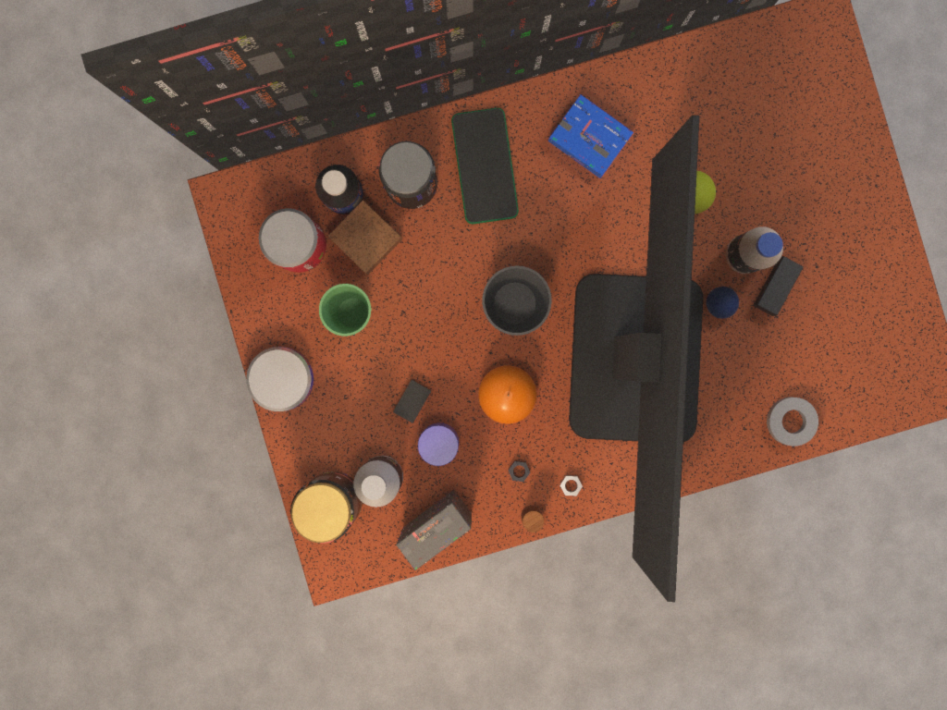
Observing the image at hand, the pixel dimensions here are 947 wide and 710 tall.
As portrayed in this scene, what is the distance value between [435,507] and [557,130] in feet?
1.70

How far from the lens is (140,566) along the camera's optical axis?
2.56 m

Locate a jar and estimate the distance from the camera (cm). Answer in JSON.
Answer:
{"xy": [408, 175], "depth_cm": 164.6}

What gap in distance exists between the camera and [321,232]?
1.75 meters

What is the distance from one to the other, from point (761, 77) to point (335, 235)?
0.61m

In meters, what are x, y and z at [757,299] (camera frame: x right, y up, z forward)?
(0.376, 0.073, 1.780)

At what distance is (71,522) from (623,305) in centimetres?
129.8

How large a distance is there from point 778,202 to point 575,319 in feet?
1.03

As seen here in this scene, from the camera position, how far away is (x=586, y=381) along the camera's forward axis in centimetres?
178.5

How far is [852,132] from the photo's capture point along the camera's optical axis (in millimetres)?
1796

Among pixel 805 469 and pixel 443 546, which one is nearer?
pixel 443 546

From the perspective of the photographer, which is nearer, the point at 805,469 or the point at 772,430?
the point at 772,430

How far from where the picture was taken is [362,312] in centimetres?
179.1

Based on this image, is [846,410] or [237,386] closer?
[846,410]

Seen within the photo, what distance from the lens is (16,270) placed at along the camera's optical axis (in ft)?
8.41

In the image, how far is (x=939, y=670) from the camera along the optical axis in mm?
2562

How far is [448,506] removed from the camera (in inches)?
63.96

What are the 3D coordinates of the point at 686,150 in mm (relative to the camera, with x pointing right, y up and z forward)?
(223, 214, 1409)
